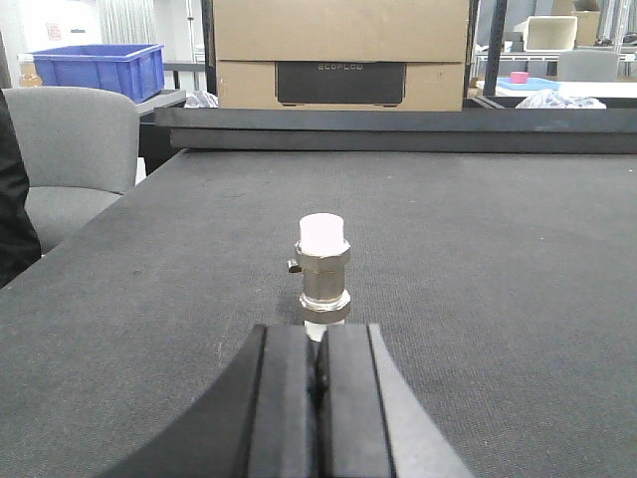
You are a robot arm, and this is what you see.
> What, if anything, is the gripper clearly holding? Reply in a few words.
Nothing, its jaws look closed
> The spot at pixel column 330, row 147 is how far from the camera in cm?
It's about 90 cm away.
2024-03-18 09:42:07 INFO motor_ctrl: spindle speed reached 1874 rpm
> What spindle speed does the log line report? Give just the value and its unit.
1874 rpm
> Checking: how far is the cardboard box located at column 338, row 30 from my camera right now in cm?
Estimated at 86 cm.
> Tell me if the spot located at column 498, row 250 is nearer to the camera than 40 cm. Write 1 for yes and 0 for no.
0
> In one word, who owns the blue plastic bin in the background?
Unknown
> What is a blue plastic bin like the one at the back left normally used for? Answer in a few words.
Storing or carrying items
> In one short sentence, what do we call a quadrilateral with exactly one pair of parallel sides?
It is called a trapezoid, or a trapezium in British English.
